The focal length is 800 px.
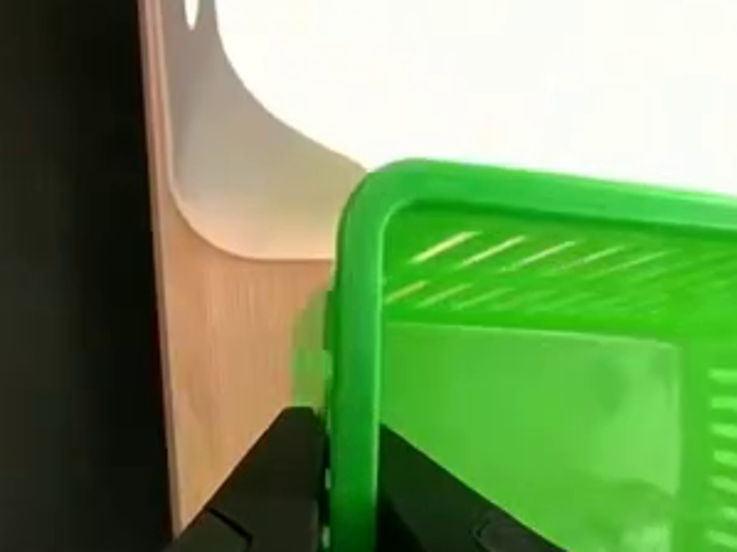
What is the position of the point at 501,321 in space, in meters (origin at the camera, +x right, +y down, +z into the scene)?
(0.029, 0.010, 0.185)

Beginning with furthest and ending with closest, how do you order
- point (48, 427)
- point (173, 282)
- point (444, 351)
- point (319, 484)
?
1. point (48, 427)
2. point (173, 282)
3. point (444, 351)
4. point (319, 484)

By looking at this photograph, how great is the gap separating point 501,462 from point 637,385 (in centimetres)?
4.1

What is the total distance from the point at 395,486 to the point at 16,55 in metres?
0.36

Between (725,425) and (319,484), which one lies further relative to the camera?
(725,425)

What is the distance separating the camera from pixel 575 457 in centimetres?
19.2

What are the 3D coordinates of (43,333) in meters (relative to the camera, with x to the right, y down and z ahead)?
(-0.141, 0.025, 0.335)

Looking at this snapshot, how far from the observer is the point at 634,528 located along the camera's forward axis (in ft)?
0.64

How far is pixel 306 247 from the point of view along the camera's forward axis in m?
0.22

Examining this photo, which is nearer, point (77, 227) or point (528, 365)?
point (528, 365)

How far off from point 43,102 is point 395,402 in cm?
27.4

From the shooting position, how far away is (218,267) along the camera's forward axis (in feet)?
0.73

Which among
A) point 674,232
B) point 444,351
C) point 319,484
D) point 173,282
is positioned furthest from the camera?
point 173,282

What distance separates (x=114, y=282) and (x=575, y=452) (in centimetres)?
23.5

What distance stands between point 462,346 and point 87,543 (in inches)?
8.24

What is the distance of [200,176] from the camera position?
0.20 metres

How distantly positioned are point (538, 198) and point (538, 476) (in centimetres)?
10.7

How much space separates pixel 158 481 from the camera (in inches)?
13.23

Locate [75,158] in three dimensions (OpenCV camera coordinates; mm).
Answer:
(-138, -55, 368)

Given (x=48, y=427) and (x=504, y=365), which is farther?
(x=48, y=427)

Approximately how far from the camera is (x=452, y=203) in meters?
0.09

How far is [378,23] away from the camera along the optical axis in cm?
27.4

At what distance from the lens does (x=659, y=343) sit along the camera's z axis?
0.20 m
